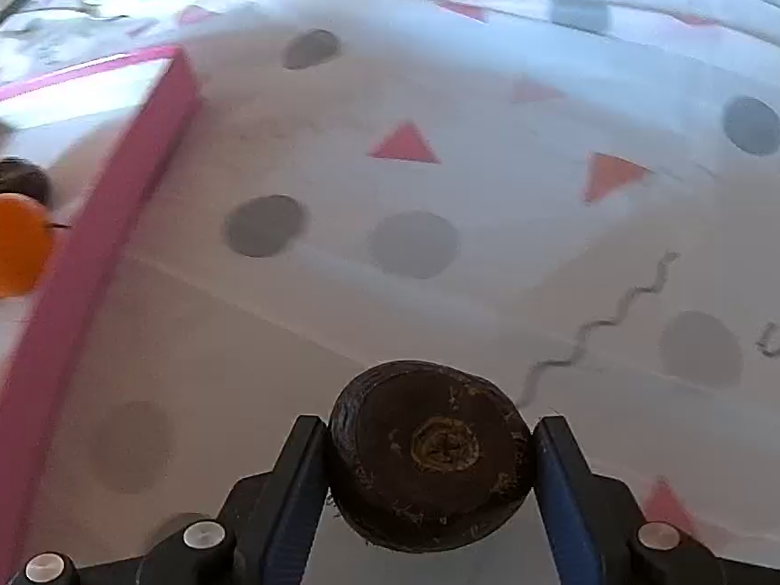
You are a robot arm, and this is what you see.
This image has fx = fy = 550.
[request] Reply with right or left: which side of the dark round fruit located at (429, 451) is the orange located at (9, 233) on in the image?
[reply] left
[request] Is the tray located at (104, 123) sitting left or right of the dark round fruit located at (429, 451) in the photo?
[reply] left
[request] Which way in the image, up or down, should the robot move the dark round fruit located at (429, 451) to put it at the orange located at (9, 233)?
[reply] up
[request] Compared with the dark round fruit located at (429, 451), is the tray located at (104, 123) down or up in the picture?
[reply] up
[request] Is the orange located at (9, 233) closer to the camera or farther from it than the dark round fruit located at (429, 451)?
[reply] farther
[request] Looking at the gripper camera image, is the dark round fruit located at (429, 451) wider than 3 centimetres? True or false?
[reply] true
